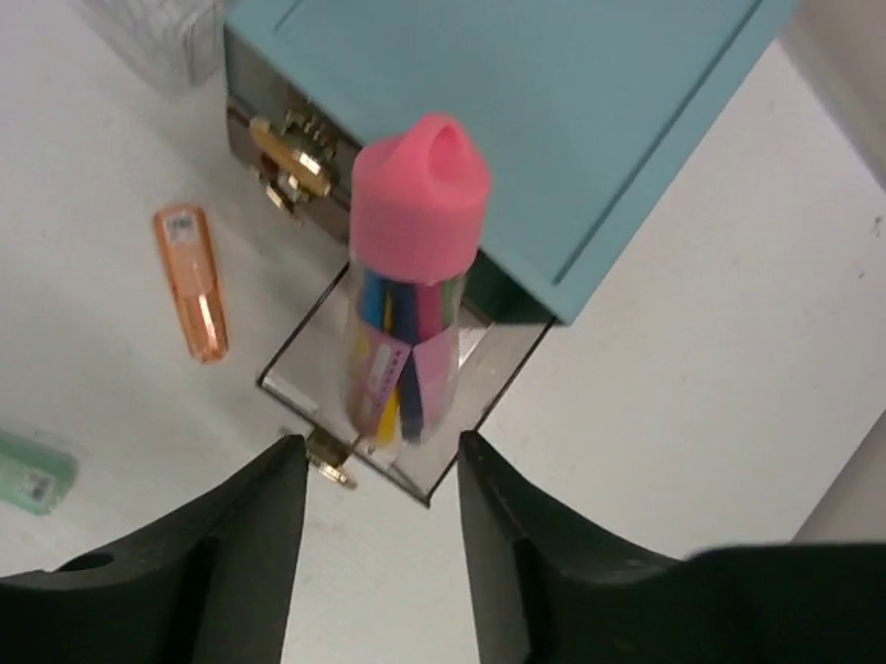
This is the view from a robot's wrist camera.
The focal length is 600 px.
To reach the teal-topped box seen at (587, 99), the hand has to go right.
Aligning the TCP with the orange translucent capsule seen at (181, 227) requires a shift to the left.
